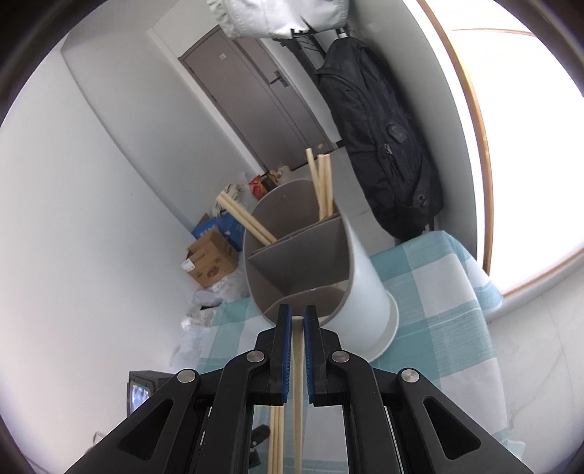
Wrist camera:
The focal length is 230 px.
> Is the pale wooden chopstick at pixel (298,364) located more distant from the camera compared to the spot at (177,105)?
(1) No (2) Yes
1
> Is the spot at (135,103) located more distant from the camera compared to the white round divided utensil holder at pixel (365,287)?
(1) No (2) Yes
2
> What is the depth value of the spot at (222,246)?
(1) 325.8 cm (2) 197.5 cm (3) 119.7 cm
3
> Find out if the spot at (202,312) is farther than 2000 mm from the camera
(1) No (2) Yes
1
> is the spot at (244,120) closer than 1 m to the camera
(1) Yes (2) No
2
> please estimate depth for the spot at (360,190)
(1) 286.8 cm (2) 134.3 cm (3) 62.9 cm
2
